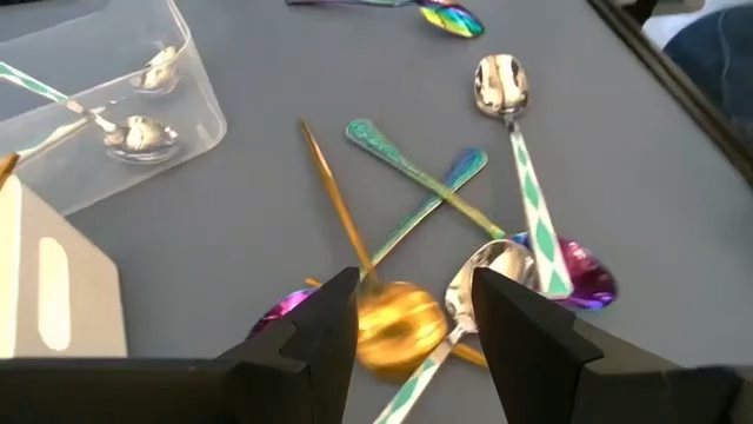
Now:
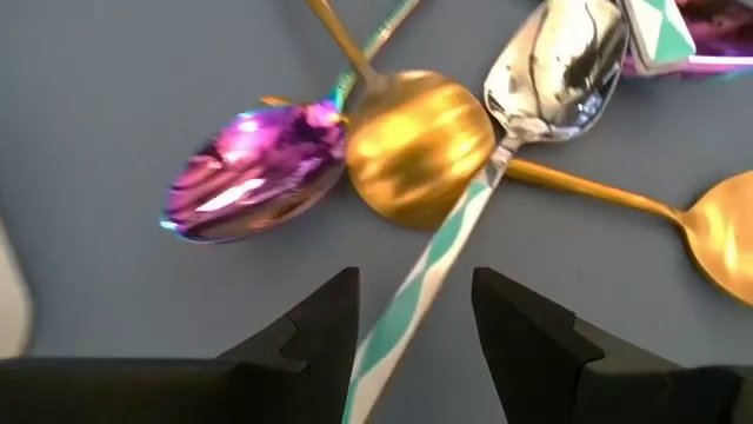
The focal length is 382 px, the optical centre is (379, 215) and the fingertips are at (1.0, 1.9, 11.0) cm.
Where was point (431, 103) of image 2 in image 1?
[408, 301]
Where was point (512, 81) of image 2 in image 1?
[458, 297]
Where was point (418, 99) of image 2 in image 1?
[400, 299]
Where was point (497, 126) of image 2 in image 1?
[449, 319]
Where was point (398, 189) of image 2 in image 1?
[382, 351]
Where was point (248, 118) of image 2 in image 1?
[298, 293]
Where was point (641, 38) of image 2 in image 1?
[540, 277]
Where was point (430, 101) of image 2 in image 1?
[407, 300]
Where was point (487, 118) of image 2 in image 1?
[442, 313]
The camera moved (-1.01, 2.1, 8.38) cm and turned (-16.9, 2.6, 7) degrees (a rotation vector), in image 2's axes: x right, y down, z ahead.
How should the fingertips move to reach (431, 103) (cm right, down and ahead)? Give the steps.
Match in image 1: (408, 301)
Lens distortion: small
With the camera's turn undone = (408, 301) rotated by (16.9, -2.6, -7) degrees = (393, 184)
Parallax in y = 184 - 103 = 81 px
Pixels from centre = 184 - 215 = -31 px
Depth = (focal length * move down - pixels from centre * move ahead) / parallax = (382 * 2.1 - (-31) * 8.38) / 81 = (802.2 - (-259.78)) / 81 = 1061.98 / 81 = 13.1 cm
Right of the camera = (x - centre x) * depth / focal length = (431 - 379) * 13.1 / 382 = 1.8 cm
Down from the camera = (y - centre y) * depth / focal length = (103 - 215) * 13.1 / 382 = -3.8 cm
From the fingertips = (right, down, depth) - fingertips = (1.8, -3.8, 13.1) - (1.0, 1.9, 11.0) = (0.8, -5.7, 2.1) cm
Between the fingers? no
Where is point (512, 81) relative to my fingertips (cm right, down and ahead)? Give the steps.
Match in image 1: (458, 297)
Lens distortion: small
With the camera's turn undone = (458, 297) rotated by (16.9, -2.6, -7) degrees = (441, 174)
Parallax in y = 174 - 81 = 93 px
Pixels from centre = 174 - 215 = -41 px
Depth = (focal length * move down - pixels from centre * move ahead) / parallax = (382 * 2.1 - (-41) * 8.38) / 93 = (802.2 - (-343.58)) / 93 = 1145.78 / 93 = 12.3 cm
Right of the camera = (x - centre x) * depth / focal length = (512 - 379) * 12.3 / 382 = 4.3 cm
Down from the camera = (y - centre y) * depth / focal length = (81 - 215) * 12.3 / 382 = -4.3 cm
From the fingertips = (right, down, depth) - fingertips = (4.3, -4.3, 12.3) - (1.0, 1.9, 11.0) = (3.3, -6.2, 1.3) cm
Between the fingers? no
